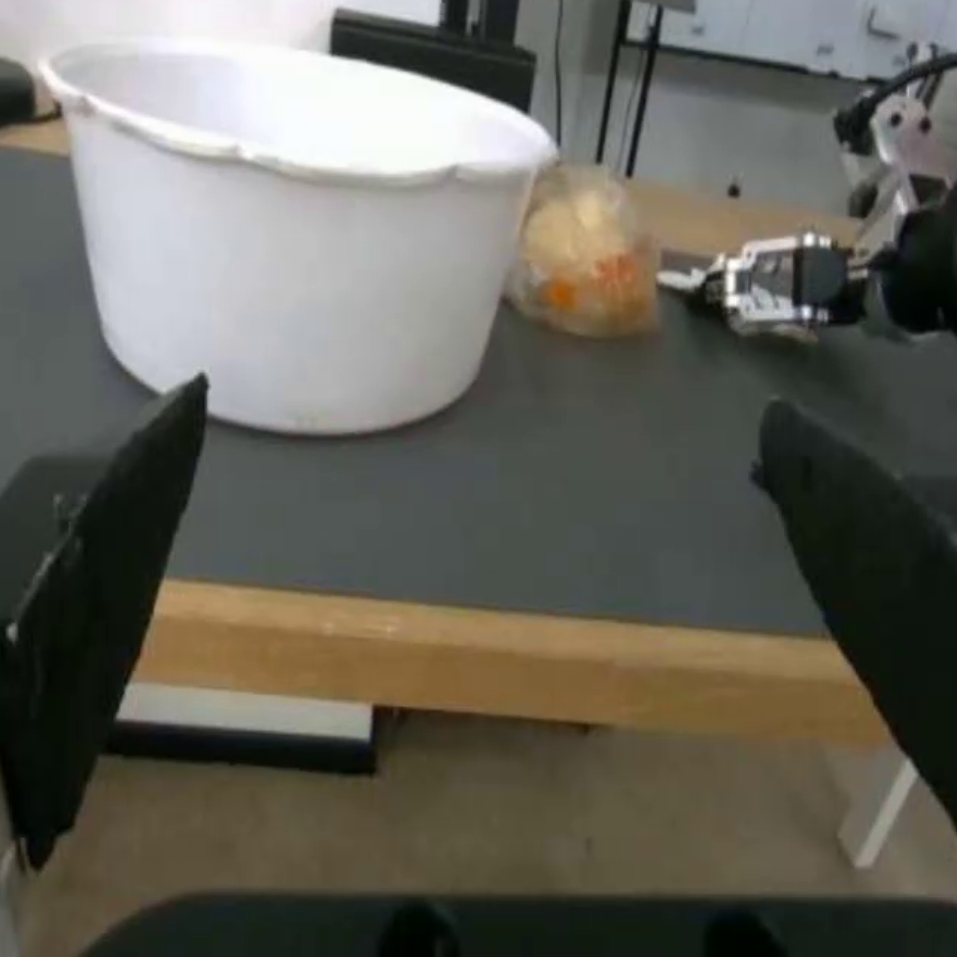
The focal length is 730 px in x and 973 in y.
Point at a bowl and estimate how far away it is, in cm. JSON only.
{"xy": [309, 240], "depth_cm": 25.5}
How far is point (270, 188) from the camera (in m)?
0.245
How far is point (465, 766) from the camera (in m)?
1.207
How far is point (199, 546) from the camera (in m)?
0.244
